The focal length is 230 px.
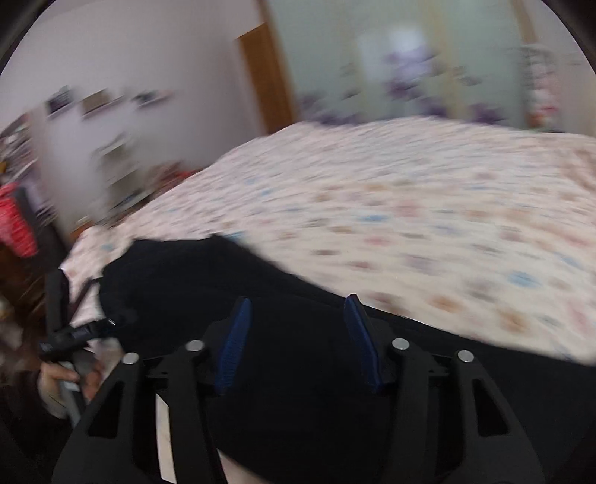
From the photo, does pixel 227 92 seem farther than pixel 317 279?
Yes

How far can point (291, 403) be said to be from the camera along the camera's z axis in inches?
6.08

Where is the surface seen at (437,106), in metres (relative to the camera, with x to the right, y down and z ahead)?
(1.160, -1.133, 1.398)

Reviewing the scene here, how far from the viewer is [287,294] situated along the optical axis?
0.255 m

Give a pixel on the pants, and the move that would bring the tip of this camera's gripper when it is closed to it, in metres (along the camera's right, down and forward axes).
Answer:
(317, 372), offset (0.015, 0.074, 0.044)

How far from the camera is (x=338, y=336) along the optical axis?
0.196 metres

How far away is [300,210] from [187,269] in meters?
0.231

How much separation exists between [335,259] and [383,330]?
20.8cm

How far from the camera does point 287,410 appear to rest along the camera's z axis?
149mm

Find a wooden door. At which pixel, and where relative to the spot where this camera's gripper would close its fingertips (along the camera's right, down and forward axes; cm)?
[268,77], offset (-40.6, -229.8, 242.2)

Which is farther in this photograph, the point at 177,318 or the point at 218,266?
the point at 218,266

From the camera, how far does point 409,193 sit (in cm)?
36.5

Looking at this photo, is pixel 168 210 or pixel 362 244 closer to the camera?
pixel 362 244

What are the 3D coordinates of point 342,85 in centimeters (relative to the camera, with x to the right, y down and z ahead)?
(41.6, -146.1, 174.6)

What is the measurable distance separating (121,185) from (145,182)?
0.832 ft

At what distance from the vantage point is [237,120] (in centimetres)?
282.7

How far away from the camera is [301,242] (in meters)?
0.347

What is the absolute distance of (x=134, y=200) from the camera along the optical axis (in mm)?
1627

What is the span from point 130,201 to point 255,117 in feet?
7.524
